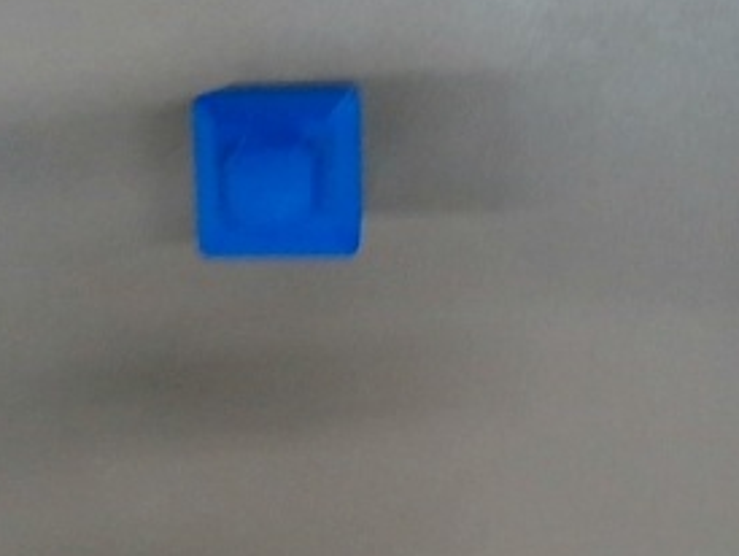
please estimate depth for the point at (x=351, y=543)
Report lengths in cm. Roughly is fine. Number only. 37
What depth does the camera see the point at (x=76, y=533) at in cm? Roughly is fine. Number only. 38
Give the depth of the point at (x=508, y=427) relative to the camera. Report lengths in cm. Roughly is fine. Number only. 36
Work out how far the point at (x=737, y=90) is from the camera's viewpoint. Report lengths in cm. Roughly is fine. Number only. 33
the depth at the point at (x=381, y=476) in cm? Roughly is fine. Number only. 37
